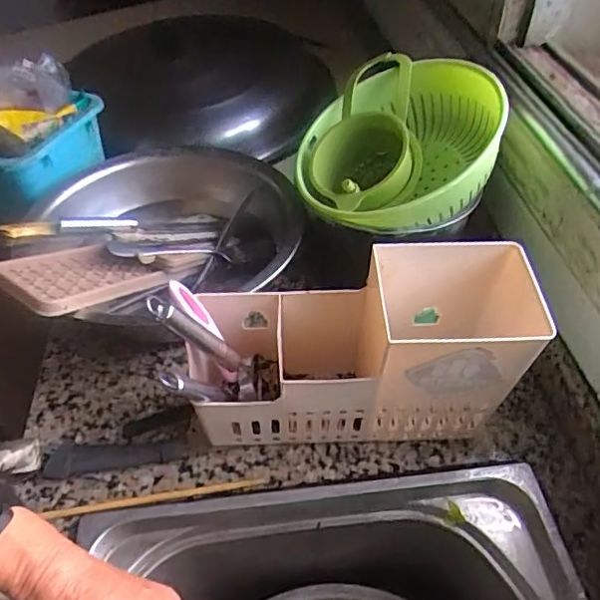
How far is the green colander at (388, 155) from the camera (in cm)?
66.1
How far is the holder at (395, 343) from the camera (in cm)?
51.1
